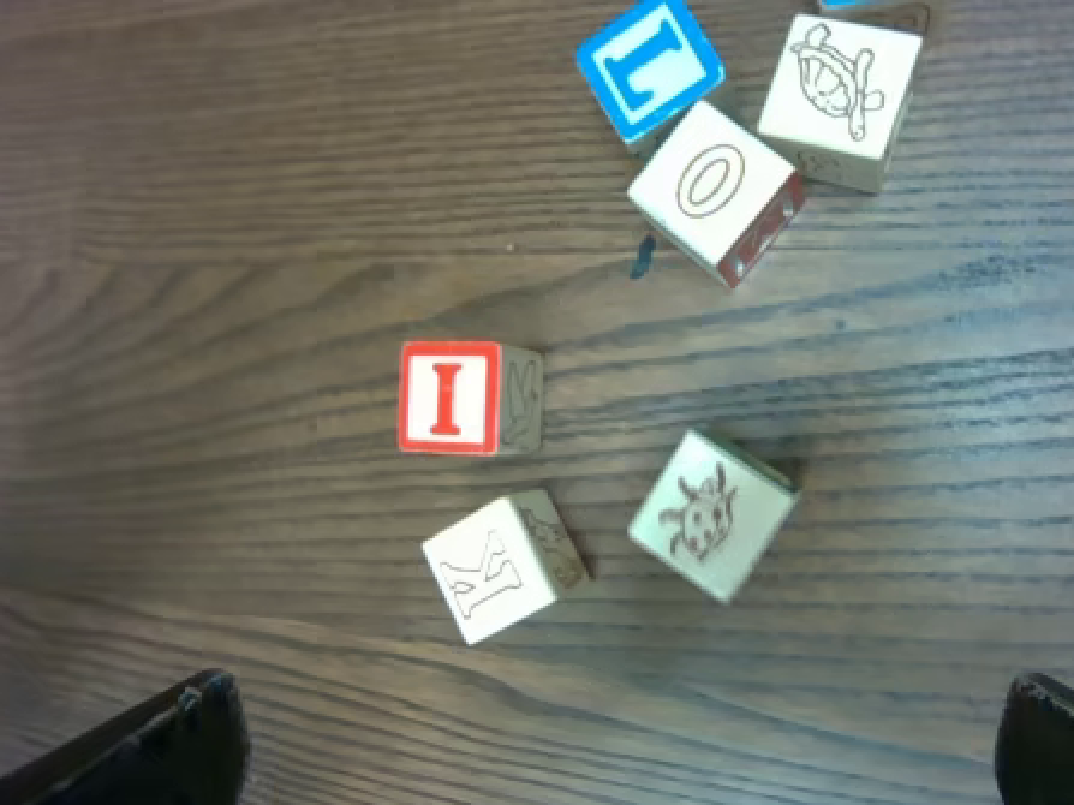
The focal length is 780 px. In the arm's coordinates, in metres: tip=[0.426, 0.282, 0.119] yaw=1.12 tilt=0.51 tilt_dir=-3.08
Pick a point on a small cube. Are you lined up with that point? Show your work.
Small cube: pixel (717, 505)
Going straight down, the gripper lands at: (724, 582)
Offset right in the picture ≈ -0.002 m
Offset up in the picture ≈ 0.018 m
Picture right, in the arm's axes = (cos(yaw), sin(yaw)) = (cos(1.12), sin(1.12)) = (0.436, 0.900)
Picture up, in the arm's axes = (-sin(yaw), cos(yaw)) = (-0.900, 0.436)
Move = offset right · picture right + offset up · picture up = -0.002 · (0.436, 0.900) + 0.018 · (-0.900, 0.436) = (-0.017, 0.006) m
Target = tip + move = (0.426, 0.282) + (-0.017, 0.006) = (0.409, 0.288) m
Length of the move = √((-0.017)² + 0.006²) = 0.018 m
Lined up (within 0.02 m)? 0.018 < 0.02, so yes
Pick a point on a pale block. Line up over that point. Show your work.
Pale block: pixel (717, 193)
Going straight down, the gripper lands at: (724, 582)
Offset right in the picture ≈ -0.003 m
Offset up in the picture ≈ 0.093 m
Picture right, in the arm's axes = (cos(yaw), sin(yaw)) = (cos(1.12), sin(1.12)) = (0.436, 0.900)
Picture up, in the arm's axes = (-sin(yaw), cos(yaw)) = (-0.900, 0.436)
Move = offset right · picture right + offset up · picture up = -0.003 · (0.436, 0.900) + 0.093 · (-0.900, 0.436) = (-0.085, 0.038) m
Target = tip + move = (0.426, 0.282) + (-0.085, 0.038) = (0.341, 0.320) m
Length of the move = √((-0.085)² + 0.038²) = 0.093 m
Lined up already (within 0.02 m)? 0.093 ≥ 0.02, so no
